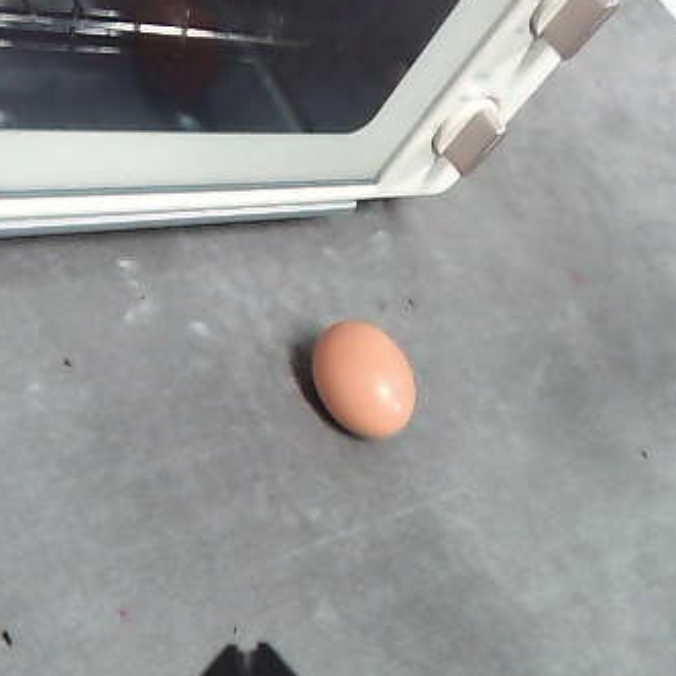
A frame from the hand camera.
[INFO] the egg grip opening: 4.8 centimetres.
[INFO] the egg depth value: 42.9 centimetres.
